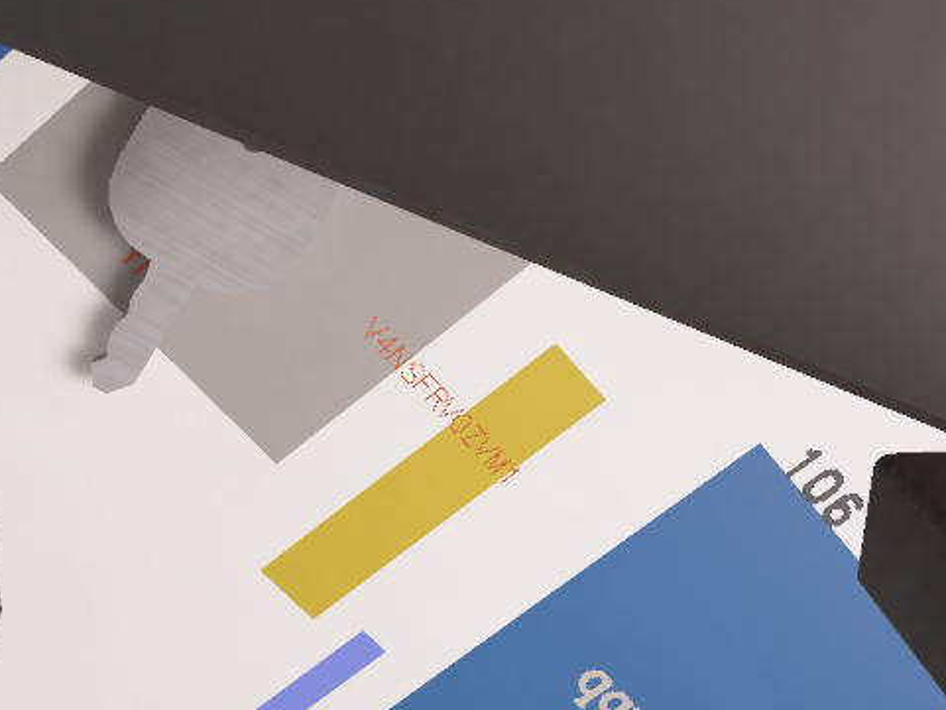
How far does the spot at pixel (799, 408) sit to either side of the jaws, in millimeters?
58 millimeters to the right

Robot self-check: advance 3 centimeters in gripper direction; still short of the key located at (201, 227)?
yep

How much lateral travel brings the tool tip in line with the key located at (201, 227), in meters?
0.023 meters to the left

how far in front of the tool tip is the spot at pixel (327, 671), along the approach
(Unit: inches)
roughly 2.3 inches

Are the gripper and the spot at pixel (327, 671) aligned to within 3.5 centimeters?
nope

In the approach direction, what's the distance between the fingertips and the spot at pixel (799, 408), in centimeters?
roughly 5.9 centimeters

